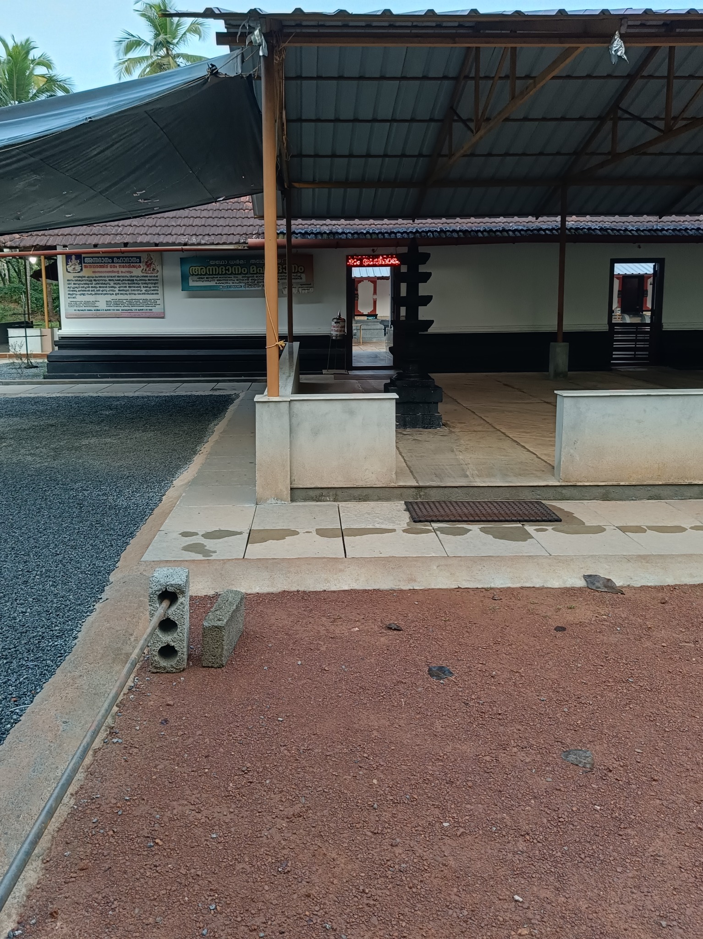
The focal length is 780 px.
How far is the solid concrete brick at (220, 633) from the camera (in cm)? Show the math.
Endpoints: (226, 590), (220, 667)
Physical size ≈ 39.0 cm
Size in the image = √((226 − 220)² + (667 − 590)²) = 77 px
Depth = focal length × physical size / size in the image = 780 × 39.0 / 77 = 395.1 cm
